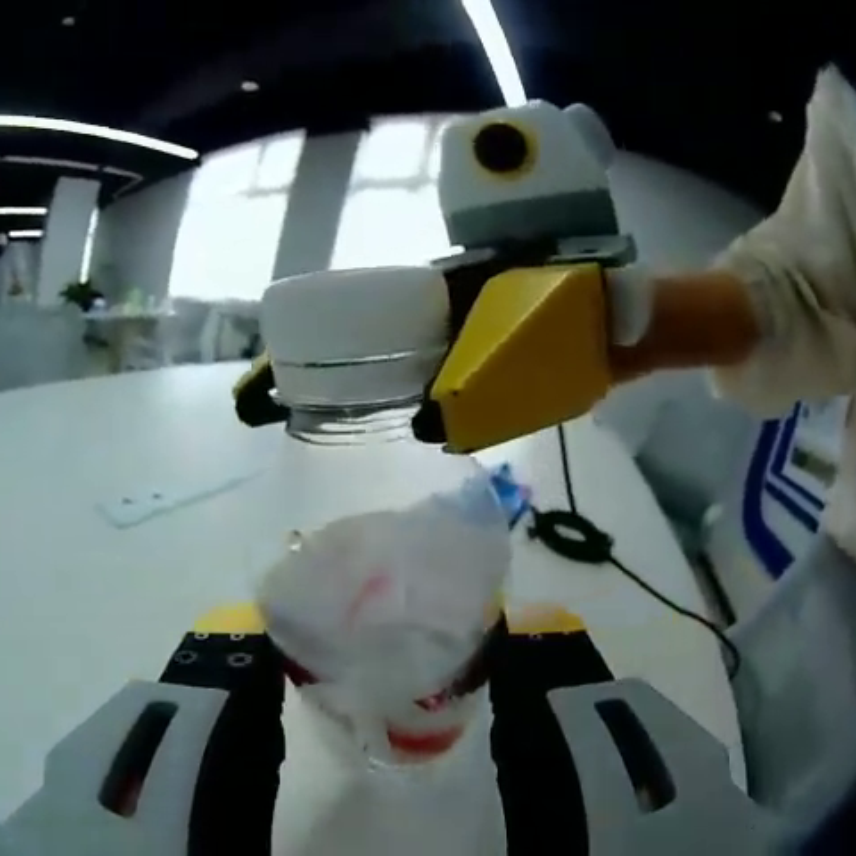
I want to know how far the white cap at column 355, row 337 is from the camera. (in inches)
~2.5 inches
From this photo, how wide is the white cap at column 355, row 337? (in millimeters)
~24 millimeters
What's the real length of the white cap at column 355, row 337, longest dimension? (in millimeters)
~35 millimeters
